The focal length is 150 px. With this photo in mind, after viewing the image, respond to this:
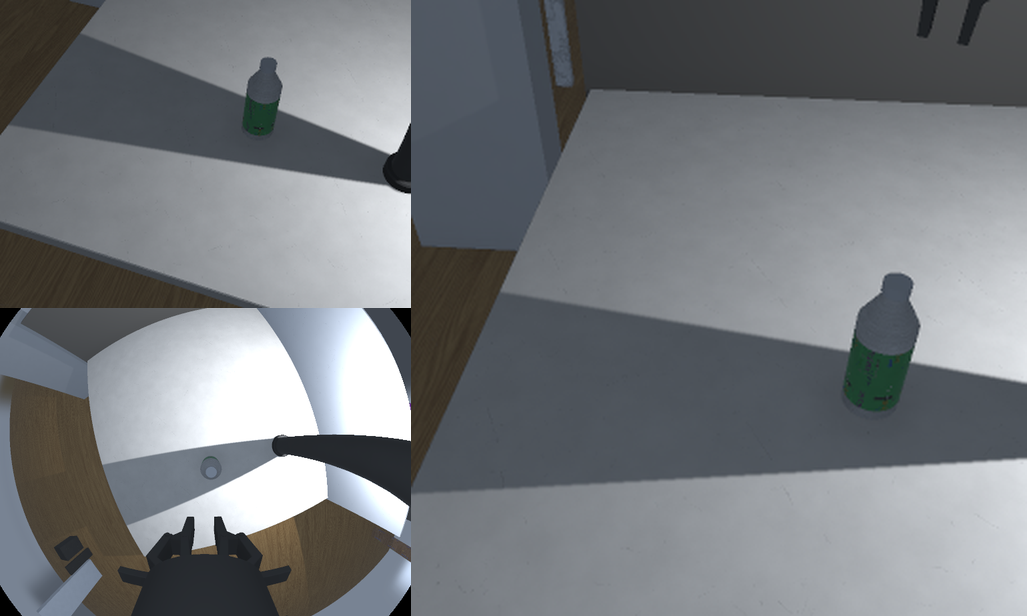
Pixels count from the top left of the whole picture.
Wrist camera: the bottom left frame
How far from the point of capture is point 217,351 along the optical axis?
1.723ft

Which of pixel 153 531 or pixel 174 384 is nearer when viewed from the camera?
pixel 174 384

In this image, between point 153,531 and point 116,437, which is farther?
point 153,531

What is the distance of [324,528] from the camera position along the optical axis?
1.242 meters

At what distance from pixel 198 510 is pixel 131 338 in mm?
918

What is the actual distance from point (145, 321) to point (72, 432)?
1459 mm

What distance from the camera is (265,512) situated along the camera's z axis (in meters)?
0.594

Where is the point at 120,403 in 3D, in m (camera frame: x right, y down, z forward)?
(-0.382, -0.265, 0.559)

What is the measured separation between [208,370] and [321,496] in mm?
801

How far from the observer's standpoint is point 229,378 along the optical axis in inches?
21.24

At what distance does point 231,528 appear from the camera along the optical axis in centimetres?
60.5

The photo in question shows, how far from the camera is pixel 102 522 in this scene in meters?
1.293

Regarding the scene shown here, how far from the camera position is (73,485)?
49.67 inches

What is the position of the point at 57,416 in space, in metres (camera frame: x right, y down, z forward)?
(-1.923, -0.589, 1.181)

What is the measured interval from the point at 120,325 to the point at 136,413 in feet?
1.639

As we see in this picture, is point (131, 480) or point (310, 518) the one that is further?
point (310, 518)

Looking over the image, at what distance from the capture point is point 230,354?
52.5 cm
